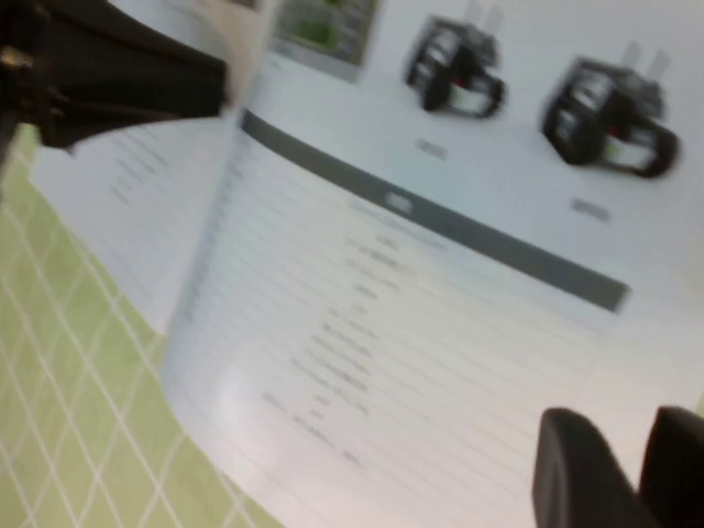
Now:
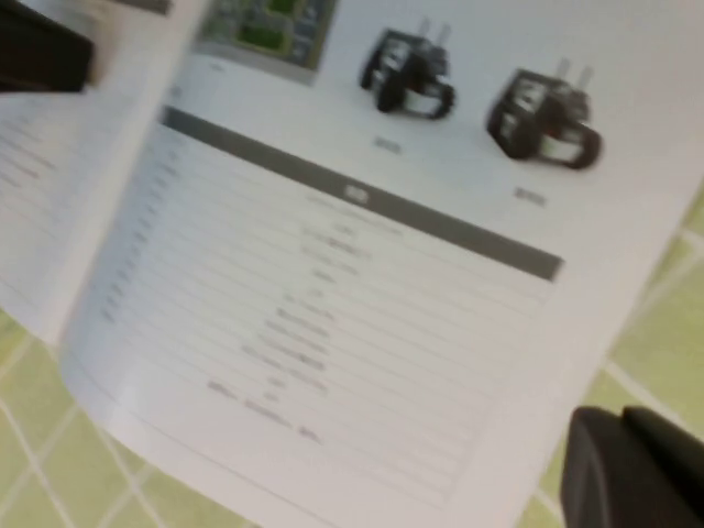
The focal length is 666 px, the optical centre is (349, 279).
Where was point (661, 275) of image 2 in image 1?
out of view
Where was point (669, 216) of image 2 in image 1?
out of view
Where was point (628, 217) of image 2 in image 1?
out of view
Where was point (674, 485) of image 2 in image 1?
on the gripper
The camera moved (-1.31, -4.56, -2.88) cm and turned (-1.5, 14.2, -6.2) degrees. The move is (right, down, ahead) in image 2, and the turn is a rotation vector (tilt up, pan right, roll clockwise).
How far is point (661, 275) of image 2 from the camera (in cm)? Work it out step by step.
Same point in image 1: out of view, so can't triangulate
Depth by eye: about 17.2 cm
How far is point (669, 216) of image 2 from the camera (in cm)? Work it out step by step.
Same point in image 1: out of view, so can't triangulate
Depth by eye: about 17.2 cm
